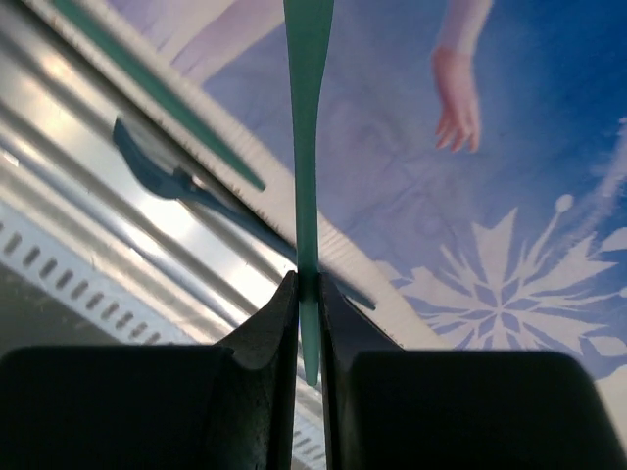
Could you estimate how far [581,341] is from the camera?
0.826 feet

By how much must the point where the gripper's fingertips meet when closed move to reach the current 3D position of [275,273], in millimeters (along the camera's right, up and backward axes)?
(-21, -6, -84)

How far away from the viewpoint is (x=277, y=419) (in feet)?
0.226

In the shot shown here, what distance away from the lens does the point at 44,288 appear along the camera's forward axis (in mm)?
238

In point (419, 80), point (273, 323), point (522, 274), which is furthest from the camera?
point (522, 274)

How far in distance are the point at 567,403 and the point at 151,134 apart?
0.679 ft

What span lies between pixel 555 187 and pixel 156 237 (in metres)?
0.223

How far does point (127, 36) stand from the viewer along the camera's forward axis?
176 mm

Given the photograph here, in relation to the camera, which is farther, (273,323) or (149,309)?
(149,309)

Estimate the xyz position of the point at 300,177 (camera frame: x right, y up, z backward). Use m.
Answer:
(-0.005, 0.019, -0.125)

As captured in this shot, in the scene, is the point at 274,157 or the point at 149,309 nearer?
the point at 274,157

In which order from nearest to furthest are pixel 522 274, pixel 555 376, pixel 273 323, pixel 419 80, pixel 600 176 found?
pixel 555 376, pixel 273 323, pixel 419 80, pixel 600 176, pixel 522 274

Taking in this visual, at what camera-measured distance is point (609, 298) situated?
235 millimetres

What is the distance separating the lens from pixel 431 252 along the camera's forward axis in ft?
0.731

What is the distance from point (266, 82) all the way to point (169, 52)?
4.7 cm

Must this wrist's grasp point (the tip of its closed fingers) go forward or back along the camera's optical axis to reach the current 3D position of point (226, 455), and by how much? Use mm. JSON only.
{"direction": "back", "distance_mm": 103}

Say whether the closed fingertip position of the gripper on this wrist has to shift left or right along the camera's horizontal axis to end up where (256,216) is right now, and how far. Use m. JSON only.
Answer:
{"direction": "left", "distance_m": 0.030}

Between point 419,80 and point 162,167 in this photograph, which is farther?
point 162,167

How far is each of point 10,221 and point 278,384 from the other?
227 millimetres

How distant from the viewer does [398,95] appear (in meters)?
0.182

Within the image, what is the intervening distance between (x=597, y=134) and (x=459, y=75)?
0.078 m

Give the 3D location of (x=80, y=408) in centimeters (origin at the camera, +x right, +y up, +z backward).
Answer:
(-1.9, -1.4, -3.1)

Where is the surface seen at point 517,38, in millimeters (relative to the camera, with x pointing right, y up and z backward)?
(90, 87, -168)

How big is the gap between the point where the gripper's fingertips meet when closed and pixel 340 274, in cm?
8.4

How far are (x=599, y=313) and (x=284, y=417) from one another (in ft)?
0.803

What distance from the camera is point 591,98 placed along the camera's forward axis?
0.591ft

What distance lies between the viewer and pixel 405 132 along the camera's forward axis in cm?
19.0
